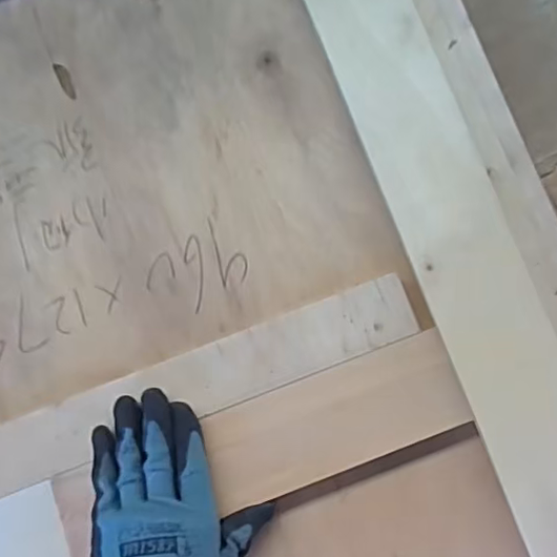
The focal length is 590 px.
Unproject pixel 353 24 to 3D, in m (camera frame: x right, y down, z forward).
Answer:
(0.060, -0.171, 0.459)

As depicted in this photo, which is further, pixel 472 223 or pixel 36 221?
pixel 36 221

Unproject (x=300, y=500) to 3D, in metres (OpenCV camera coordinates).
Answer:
(0.016, 0.157, 0.395)

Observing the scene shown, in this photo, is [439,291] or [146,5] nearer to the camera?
[439,291]

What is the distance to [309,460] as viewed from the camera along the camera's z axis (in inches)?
15.41

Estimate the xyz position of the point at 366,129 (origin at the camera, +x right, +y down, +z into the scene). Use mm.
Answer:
(66, -98, 433)

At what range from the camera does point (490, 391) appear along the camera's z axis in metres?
0.36

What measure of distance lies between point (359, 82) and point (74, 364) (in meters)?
0.29

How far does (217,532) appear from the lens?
0.38 meters

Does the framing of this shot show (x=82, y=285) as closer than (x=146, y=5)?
Yes

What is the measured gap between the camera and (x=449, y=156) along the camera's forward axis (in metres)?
0.42

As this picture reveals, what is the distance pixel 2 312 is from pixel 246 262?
0.18 metres

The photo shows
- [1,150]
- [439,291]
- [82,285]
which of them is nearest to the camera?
[439,291]

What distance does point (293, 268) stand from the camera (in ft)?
1.50

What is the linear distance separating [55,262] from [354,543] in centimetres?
30.5

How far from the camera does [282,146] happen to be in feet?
1.59

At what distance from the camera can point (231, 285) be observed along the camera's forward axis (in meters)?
0.46

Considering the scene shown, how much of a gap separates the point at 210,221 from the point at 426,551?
29.0 centimetres

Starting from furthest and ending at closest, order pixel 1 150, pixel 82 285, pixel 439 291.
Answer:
pixel 1 150 > pixel 82 285 > pixel 439 291

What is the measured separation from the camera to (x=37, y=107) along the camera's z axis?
537 mm

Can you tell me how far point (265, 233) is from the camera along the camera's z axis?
1.533ft

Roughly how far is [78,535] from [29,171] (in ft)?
0.91

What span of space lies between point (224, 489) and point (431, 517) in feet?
0.47
